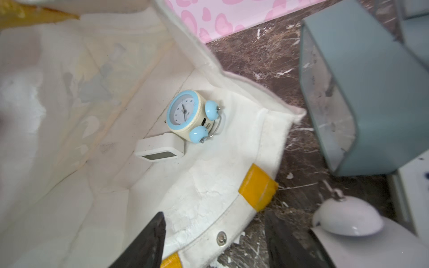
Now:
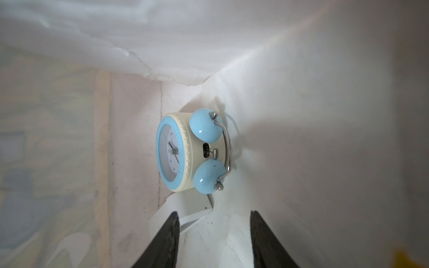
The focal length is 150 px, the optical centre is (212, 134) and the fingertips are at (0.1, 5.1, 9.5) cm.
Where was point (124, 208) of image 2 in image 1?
[120, 123]
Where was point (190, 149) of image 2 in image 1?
[198, 116]
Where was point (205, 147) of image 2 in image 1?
[204, 120]
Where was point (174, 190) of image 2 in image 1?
[174, 131]
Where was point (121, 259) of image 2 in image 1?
[97, 156]
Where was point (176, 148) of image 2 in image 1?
[186, 110]
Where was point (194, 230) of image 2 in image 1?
[160, 164]
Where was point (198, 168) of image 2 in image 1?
[195, 127]
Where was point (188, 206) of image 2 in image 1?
[175, 143]
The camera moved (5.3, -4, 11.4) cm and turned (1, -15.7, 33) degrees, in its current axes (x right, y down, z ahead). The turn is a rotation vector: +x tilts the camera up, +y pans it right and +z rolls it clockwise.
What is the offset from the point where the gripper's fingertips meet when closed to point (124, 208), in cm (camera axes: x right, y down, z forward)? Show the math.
Same point in image 1: (120, 123)
Lens distortion: small
With the camera's turn undone = (120, 123) rotated by (-1, 15.7, -33) degrees = (176, 162)
Shift in x = 176 − 124 = 52 px
Pixels from centre = 176 − 212 = -36 px
Depth = (focal length × move right − pixels from centre × move ahead) ÷ shift = (150 × 5.3 − (-36) × 11.4) ÷ 52 = (795 − (-410.4)) ÷ 52 = 1205.4 ÷ 52 = 23.2 cm
Right of the camera ≈ -13.7 cm
Down from the camera ≈ 10.7 cm
Offset = (right, down, depth) − fingertips = (-13.7, 10.7, 23.2) − (0.1, 5.1, 9.5) = (-13.8, 5.6, 13.7) cm
Is that point where the fingertips would close? no
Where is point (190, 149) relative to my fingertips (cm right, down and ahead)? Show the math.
Same point in image 1: (198, 116)
Lens distortion: small
With the camera's turn undone = (198, 116) rotated by (-1, 15.7, -33) degrees = (230, 117)
Shift in x = 230 − 190 = 40 px
Pixels from centre = 230 − 212 = 18 px
Depth = (focal length × move right − pixels from centre × move ahead) ÷ shift = (150 × 5.3 − 18 × 11.4) ÷ 40 = (795 − 205.2) ÷ 40 = 589.8 ÷ 40 = 14.7 cm
Right of the camera = (x − centre x) × depth ÷ focal length = (190 − 212) × 14.7 ÷ 150 = -2.2 cm
Down from the camera = (y − centre y) × depth ÷ focal length = (149 − 134) × 14.7 ÷ 150 = 1.5 cm
Offset = (right, down, depth) − fingertips = (-2.2, 1.5, 14.7) − (0.1, 5.1, 9.5) = (-2.3, -3.6, 5.2) cm
Is that point where the fingertips would close? no
